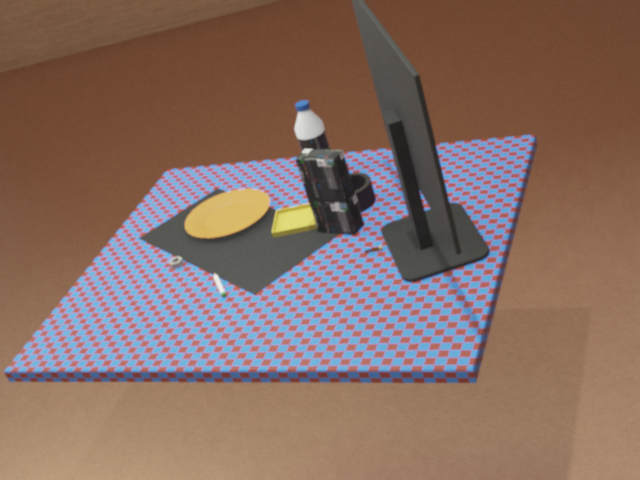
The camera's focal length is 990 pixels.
> does the box located at (330, 191) sit further than 0.97 m away from the lens
yes
> Could you estimate how far the monitor located at (415, 166) is from the camera (m)?
1.77 m
> Compute the depth of the plate located at (227, 213) in camera coordinates. Answer in m.
2.22 m
